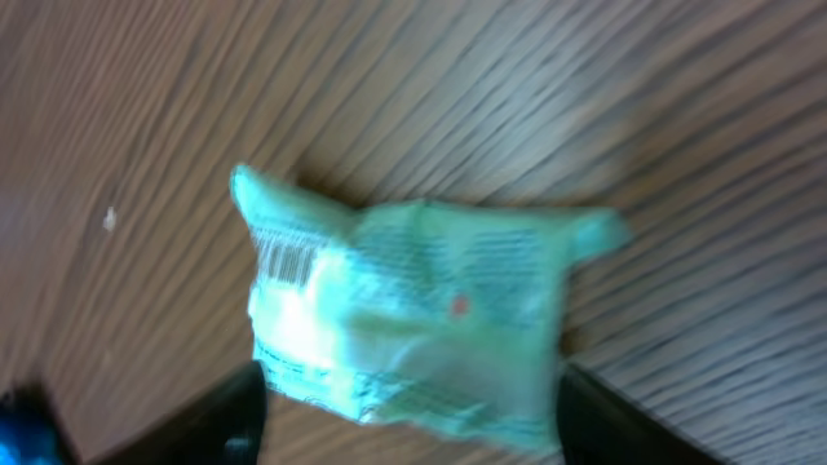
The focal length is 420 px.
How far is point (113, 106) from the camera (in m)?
0.194
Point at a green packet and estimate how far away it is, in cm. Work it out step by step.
Location: (408, 289)
Edges: (405, 421), (430, 202)
Size in the image = sqrt((430 - 405)**2 + (421 - 202)**2) = 220 px
True size ~ 6.9 cm
Distance from the camera = focal length * true size / size in the image = 420 * 6.9 / 220 = 13.2 cm
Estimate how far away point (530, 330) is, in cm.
12.6
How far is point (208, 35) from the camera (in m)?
0.166
